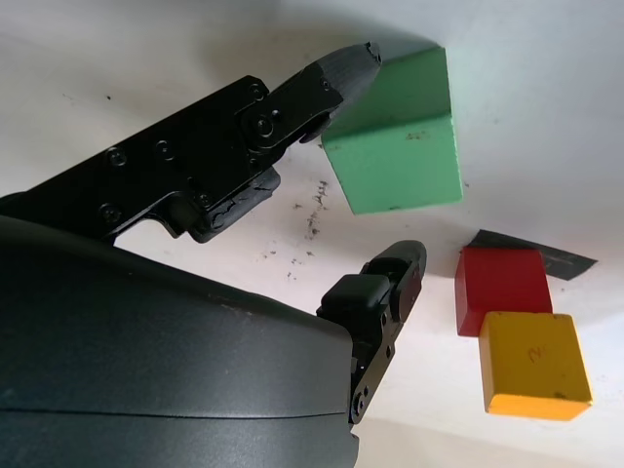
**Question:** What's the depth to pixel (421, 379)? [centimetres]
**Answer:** Roughly 47.5 cm.

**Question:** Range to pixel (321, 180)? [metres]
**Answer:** Roughly 0.236 m.

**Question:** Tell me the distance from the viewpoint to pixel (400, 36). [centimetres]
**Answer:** Roughly 15.8 cm.

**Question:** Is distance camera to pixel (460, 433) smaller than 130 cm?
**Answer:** Yes.

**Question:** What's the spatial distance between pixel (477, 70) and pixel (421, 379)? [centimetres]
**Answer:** Roughly 40.4 cm.

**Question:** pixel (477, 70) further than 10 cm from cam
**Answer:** Yes.

